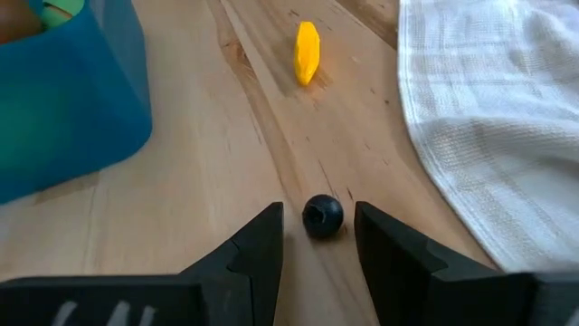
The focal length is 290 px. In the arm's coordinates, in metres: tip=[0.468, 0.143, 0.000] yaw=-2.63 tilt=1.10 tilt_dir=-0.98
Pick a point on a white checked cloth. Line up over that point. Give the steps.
White checked cloth: pixel (488, 118)
Spot straight below the gripper: (323, 212)
Error right in the image ~ 0.073 m
Error up in the image ~ 0.038 m
Image right, in the arm's axes = (cos(yaw), sin(yaw)) = (cos(-2.63), sin(-2.63)) = (-0.872, -0.490)
Image up, in the arm's axes = (-sin(yaw), cos(yaw)) = (0.490, -0.872)
Move = error right * image right + error up * image up = 0.073 * (-0.872, -0.490) + 0.038 * (0.490, -0.872) = (-0.045, -0.069) m
Target = tip + move = (0.468, 0.143) + (-0.045, -0.069) = (0.423, 0.074) m
Distance to move = sqrt((-0.045)**2 + (-0.069)**2) = 0.082 m
Lined up to begin with (within 0.02 m)? 0.082 >= 0.02, so no
